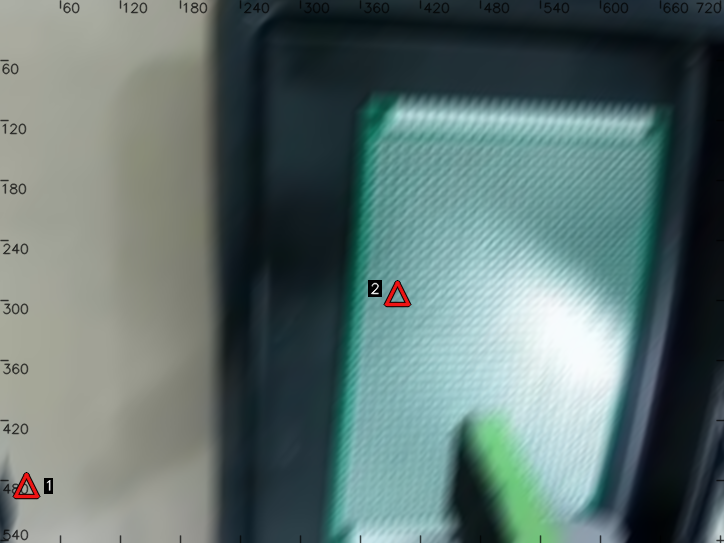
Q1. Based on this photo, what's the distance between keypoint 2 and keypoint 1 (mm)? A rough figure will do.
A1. 107

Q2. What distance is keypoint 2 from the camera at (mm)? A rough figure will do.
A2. 205

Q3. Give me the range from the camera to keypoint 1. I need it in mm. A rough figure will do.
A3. 202

